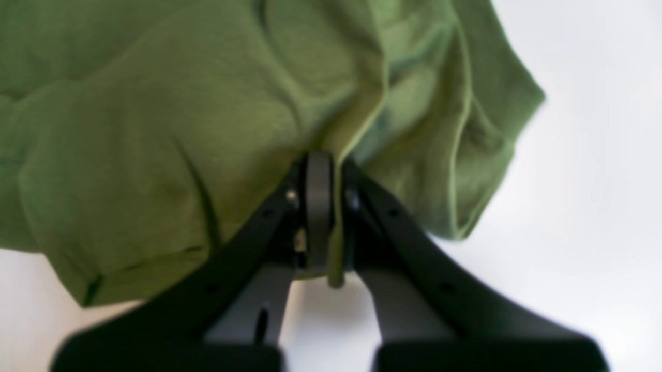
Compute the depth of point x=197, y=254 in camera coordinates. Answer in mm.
Approx. 118 millimeters.
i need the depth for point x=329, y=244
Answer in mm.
Approx. 98 millimeters.
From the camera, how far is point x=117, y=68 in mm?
Approx. 133 millimeters.
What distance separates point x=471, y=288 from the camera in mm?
Approx. 59 millimeters.
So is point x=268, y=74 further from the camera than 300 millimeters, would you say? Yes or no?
No.
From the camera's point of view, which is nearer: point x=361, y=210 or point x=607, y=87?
Point x=361, y=210.
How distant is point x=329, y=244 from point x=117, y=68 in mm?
Approx. 130 millimeters.
